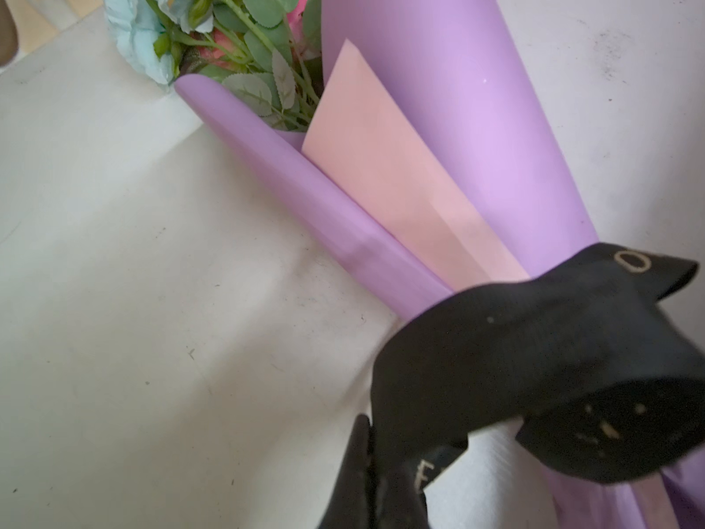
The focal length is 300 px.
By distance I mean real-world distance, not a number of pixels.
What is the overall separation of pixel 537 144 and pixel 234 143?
0.134m

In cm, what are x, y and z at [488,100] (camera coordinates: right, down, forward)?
(4.7, -5.3, 9.8)

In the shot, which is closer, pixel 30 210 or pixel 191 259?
pixel 191 259

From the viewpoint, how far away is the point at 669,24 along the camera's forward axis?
0.233 meters

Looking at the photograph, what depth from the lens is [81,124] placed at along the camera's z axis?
0.856 ft

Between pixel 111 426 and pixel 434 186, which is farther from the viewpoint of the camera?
pixel 111 426

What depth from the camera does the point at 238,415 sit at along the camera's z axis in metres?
0.178

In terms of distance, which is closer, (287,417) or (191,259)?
(287,417)

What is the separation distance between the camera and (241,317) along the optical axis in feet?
0.642

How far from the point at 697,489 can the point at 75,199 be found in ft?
1.255

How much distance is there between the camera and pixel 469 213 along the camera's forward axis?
3.99 inches

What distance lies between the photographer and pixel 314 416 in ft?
0.568

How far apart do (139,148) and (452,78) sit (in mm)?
252

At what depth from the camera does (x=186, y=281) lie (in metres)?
0.208

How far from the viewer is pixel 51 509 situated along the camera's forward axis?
0.175 metres

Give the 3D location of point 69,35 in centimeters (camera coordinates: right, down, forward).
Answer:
(-26.2, -20.0, 29.8)

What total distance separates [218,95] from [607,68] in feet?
0.968
